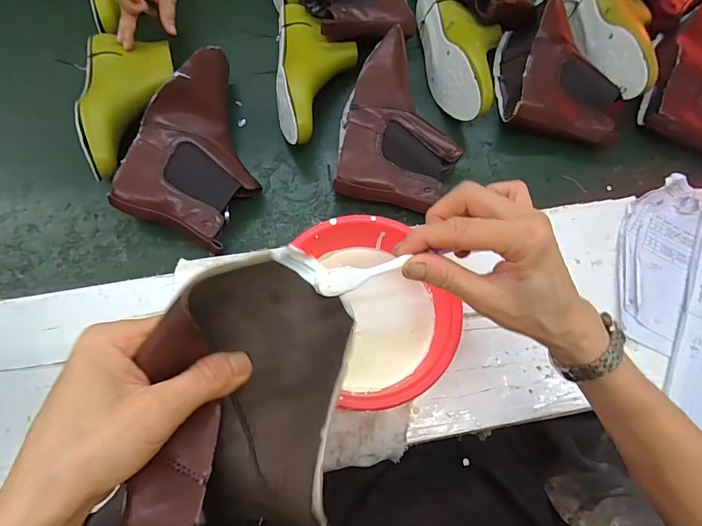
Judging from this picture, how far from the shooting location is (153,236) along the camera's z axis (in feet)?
1.758

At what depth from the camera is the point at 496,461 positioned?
475 millimetres

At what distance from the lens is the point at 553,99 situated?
1.875 feet

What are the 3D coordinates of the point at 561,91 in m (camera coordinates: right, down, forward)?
(0.300, -0.245, 0.579)

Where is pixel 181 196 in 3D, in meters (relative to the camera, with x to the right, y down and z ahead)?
(-0.213, -0.083, 0.508)

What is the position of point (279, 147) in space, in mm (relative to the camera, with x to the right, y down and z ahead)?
(-105, -171, 598)

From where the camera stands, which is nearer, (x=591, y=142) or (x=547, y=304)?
(x=547, y=304)

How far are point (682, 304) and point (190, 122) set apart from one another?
65.1 cm

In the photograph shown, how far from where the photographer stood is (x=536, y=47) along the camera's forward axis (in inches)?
23.02

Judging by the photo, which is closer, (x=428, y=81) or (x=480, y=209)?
(x=480, y=209)

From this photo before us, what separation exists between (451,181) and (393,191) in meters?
0.103

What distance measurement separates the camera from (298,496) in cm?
20.9

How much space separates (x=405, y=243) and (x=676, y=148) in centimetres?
56.2

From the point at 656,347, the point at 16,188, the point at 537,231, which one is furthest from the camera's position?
the point at 16,188

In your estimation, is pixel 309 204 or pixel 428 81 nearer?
pixel 309 204

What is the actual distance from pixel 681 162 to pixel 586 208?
7.92 inches

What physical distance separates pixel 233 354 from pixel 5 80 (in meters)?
0.722

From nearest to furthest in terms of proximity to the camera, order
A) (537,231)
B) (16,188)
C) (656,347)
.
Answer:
(537,231)
(656,347)
(16,188)

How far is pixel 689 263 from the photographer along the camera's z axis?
0.503m

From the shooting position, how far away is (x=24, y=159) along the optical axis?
59.1cm

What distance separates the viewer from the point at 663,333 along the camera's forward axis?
1.554ft

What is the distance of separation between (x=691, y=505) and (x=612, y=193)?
418mm

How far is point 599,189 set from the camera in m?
0.576
